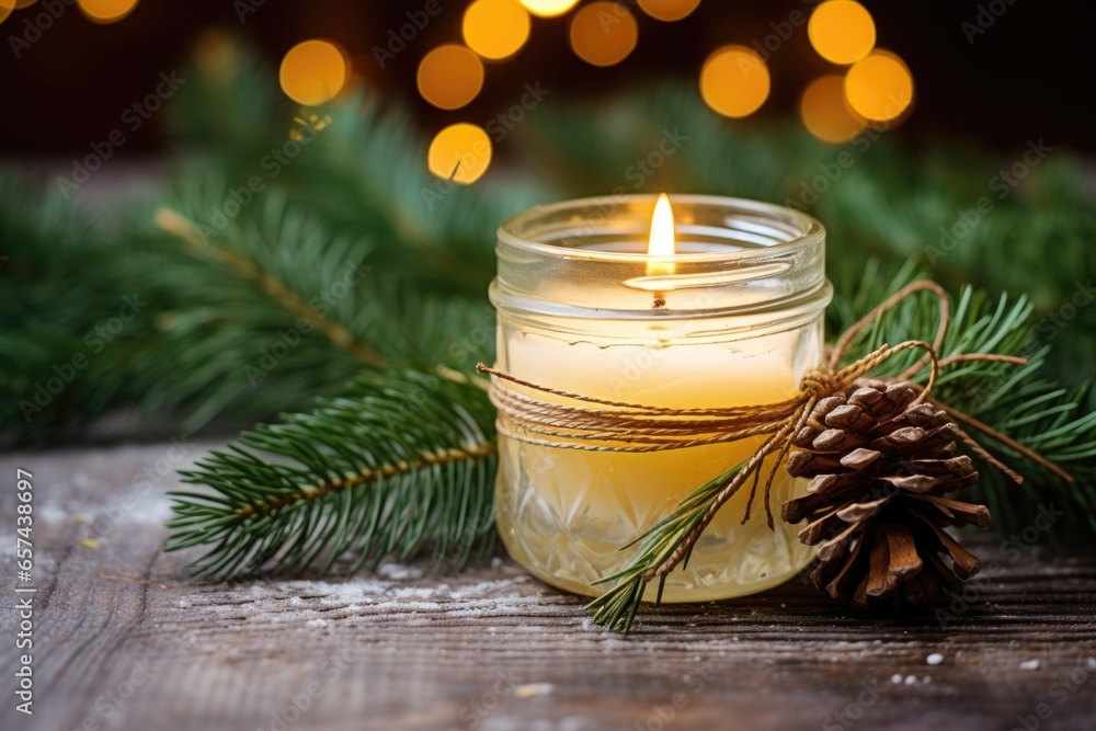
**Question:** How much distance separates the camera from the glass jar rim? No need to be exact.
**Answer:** 16 inches

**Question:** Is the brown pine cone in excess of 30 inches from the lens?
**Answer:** Nope

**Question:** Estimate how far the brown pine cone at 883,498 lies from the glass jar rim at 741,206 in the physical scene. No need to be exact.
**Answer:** 4 inches

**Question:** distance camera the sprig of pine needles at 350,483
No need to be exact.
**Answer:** 16 inches

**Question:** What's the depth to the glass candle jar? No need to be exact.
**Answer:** 15 inches

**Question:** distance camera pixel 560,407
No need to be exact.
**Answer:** 15 inches

